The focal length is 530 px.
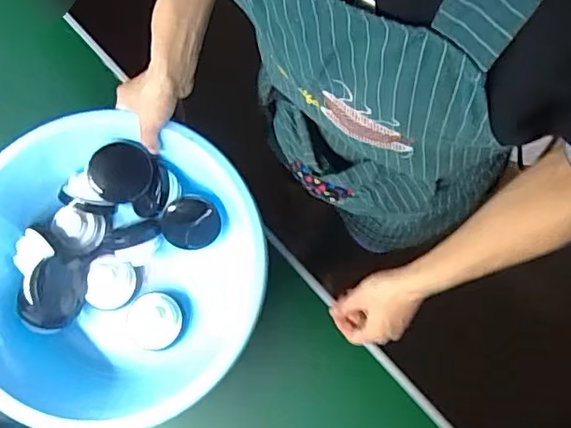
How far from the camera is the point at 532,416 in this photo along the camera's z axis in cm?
167.7

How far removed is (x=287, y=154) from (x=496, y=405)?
57.99 inches

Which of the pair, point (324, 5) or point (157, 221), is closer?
point (324, 5)

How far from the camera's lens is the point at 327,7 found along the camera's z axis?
0.283m

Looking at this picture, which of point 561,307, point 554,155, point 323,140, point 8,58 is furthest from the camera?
point 561,307

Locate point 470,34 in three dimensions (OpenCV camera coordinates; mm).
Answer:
(83, -81, 237)

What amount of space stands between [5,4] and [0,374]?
3.022 feet

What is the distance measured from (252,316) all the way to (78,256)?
26.6cm

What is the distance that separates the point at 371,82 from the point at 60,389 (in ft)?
1.780

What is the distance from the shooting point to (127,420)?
1.977ft

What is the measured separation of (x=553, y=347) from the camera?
1713 mm

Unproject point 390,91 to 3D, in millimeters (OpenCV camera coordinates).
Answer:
(65, -77, 328)

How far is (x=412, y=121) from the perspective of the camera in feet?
1.165

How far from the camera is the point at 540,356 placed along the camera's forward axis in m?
1.729

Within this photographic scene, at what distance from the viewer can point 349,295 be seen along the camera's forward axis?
65.3 cm

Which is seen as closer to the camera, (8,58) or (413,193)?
(413,193)

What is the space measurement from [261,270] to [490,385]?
146.8 centimetres

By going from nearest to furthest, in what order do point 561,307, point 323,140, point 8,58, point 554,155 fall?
point 554,155 < point 323,140 < point 8,58 < point 561,307

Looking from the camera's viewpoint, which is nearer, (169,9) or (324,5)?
(324,5)

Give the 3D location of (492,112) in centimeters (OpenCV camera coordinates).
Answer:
(11.1, -5.4, 28.2)

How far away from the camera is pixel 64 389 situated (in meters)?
0.648

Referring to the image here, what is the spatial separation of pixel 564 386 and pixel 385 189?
1.424 meters

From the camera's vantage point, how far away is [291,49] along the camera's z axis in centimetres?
36.4
